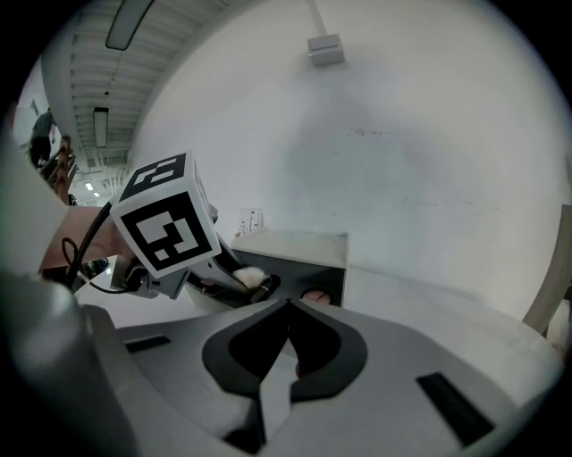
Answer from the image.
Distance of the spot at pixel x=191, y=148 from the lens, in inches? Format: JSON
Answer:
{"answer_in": 19.0}
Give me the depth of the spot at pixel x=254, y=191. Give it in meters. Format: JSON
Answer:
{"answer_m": 0.388}
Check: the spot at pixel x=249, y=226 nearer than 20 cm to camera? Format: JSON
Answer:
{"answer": false}
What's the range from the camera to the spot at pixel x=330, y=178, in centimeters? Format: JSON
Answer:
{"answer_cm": 28.9}
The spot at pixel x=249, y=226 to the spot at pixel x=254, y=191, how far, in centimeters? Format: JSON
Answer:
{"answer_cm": 10.9}
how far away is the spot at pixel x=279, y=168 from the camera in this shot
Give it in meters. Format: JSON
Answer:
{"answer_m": 0.336}
